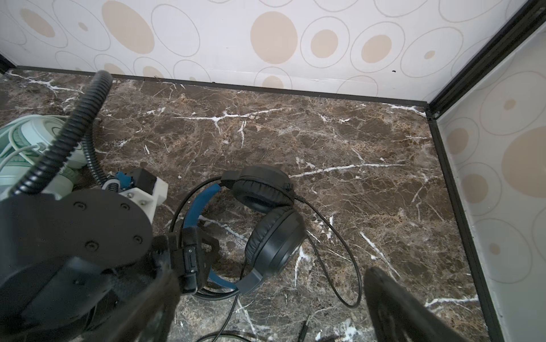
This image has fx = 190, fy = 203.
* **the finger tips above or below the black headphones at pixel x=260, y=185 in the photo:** below
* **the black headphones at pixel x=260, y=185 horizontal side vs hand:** left
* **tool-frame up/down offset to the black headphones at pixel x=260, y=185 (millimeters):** down by 47
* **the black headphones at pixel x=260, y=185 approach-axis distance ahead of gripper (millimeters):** 158
